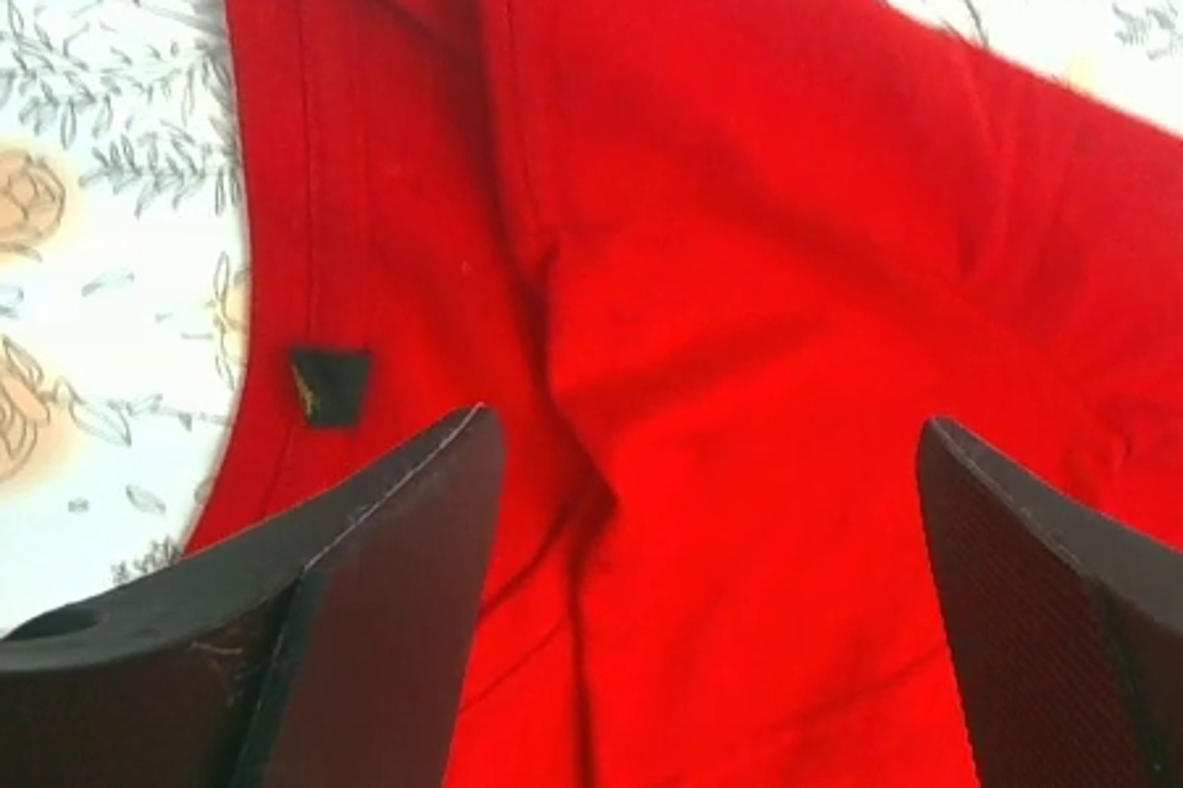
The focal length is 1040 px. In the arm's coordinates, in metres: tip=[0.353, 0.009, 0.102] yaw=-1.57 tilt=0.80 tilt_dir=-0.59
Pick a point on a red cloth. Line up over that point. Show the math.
Red cloth: pixel (629, 185)
Going straight down, the gripper lands at: (514, 316)
Gap right in the image ~ 0.022 m
Gap up in the image ~ 0.027 m
Image right, in the arm's axes = (cos(yaw), sin(yaw)) = (cos(-1.57), sin(-1.57)) = (0.001, -1.000)
Image up, in the arm's axes = (-sin(yaw), cos(yaw)) = (1.000, 0.001)
Move = gap right * image right + gap up * image up = 0.022 * (0.001, -1.000) + 0.027 * (1.000, 0.001) = (0.027, -0.022) m
Target = tip + move = (0.353, 0.009) + (0.027, -0.022) = (0.380, -0.013) m
Length of the move = sqrt(0.027**2 + (-0.022)**2) = 0.035 m
Lined up before the move (within 0.02 m)? 0.035 >= 0.02, so no
